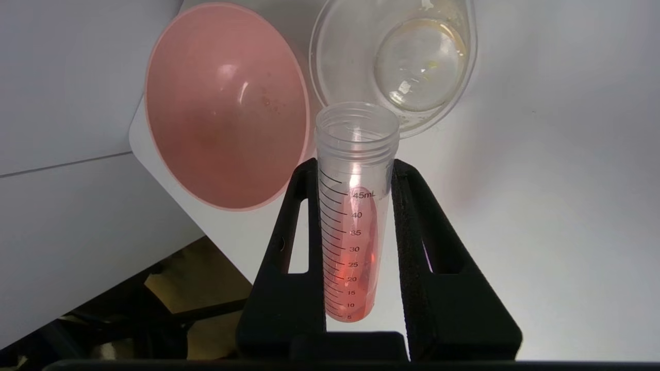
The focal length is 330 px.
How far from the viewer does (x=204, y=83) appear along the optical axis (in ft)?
0.968

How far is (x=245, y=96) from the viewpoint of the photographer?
1.017ft

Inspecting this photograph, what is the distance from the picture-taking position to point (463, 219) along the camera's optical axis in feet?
0.880

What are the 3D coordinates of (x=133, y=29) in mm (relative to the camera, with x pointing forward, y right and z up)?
(303, -177, 141)

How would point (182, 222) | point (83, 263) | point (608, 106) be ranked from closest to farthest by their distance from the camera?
point (608, 106) → point (83, 263) → point (182, 222)

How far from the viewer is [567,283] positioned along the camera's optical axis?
248mm

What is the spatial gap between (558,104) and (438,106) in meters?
0.078

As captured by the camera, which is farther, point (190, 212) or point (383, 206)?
point (190, 212)

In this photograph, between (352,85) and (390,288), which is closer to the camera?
(352,85)

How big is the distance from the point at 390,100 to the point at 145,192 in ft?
1.399

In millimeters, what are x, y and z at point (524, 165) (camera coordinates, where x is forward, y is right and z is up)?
(241, 144, 13)

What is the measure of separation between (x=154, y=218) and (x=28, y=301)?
20.5 cm

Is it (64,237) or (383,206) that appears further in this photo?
(64,237)

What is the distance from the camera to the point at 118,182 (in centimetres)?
44.5

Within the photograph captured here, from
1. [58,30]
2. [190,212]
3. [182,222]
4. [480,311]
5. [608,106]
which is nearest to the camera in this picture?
[480,311]

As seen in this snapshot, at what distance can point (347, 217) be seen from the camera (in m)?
0.124

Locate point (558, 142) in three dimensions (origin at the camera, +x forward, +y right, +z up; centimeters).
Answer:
(22.9, 16.1, 2.8)

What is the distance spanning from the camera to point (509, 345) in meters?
0.064

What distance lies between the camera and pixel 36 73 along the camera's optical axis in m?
0.262

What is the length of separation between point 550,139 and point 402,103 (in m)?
0.107

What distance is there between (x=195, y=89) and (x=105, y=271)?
1.609ft

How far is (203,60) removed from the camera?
279 mm

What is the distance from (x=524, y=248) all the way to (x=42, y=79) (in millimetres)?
408
